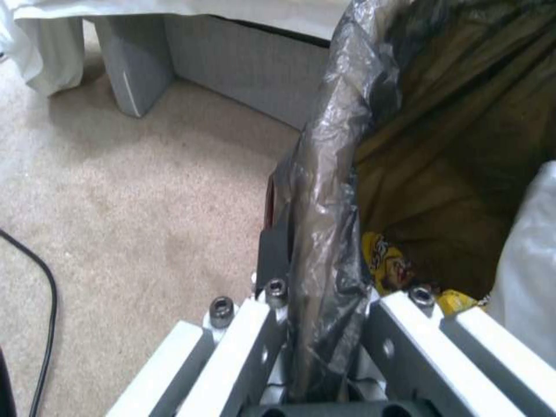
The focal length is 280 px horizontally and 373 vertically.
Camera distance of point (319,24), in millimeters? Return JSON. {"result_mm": 402}
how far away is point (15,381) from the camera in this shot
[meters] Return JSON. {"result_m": 0.372}
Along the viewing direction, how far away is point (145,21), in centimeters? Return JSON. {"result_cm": 58.2}
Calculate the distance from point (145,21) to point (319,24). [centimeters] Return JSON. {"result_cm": 39.1}
